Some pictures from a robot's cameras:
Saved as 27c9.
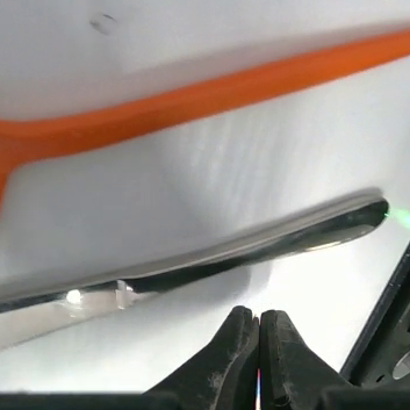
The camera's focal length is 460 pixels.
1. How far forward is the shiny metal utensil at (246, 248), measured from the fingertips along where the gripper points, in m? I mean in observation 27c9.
0.013m.
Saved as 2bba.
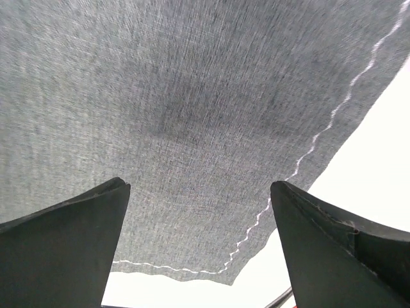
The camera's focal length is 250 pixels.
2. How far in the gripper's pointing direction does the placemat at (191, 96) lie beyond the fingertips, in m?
0.049m more.
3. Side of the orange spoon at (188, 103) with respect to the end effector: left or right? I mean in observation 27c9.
For the orange spoon at (188, 103), it's left.
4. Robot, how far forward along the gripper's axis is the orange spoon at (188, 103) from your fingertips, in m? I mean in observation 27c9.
Close to 0.007m.
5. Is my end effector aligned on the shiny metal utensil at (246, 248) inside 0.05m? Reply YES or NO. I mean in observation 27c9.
YES.
